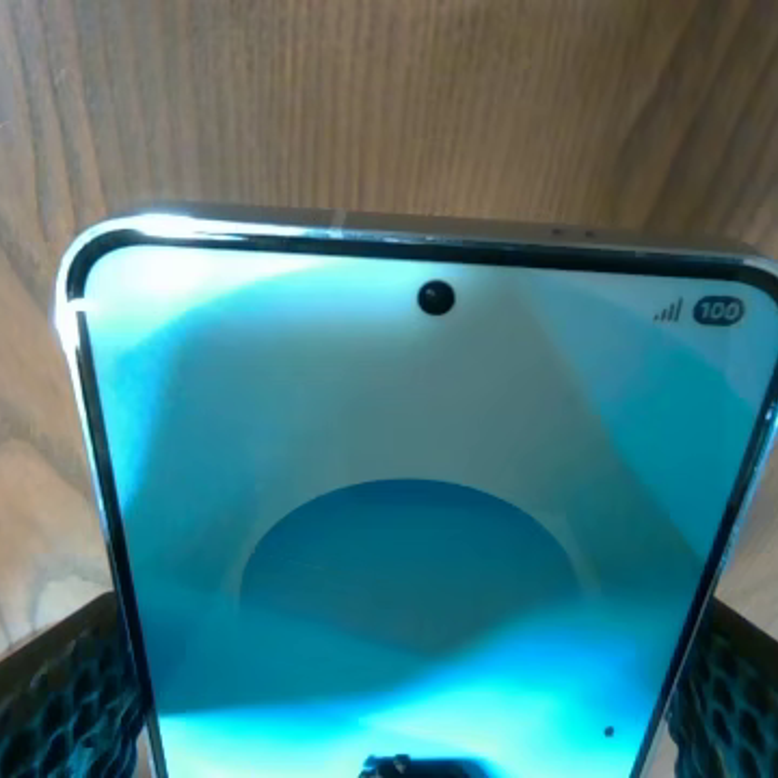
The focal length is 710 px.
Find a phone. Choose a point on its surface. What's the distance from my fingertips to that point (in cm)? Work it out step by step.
Where the fingertips would meet: at (391, 638), depth ≈ 9.5 cm
Phone: at (433, 413), depth ≈ 7.2 cm
Forward = object depth - fingertip depth = 7.2 - 9.5 = -2.3 cm
Right of the fingertips ≈ 0.5 cm
Down from the fingertips ≈ -3.1 cm
Total distance = √(forward² + right² + down²) = √((-2.3)² + 0.5² + (-3.1)²) = 3.9 cm
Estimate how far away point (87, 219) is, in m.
0.212
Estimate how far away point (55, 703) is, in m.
0.075
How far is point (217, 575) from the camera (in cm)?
8.3
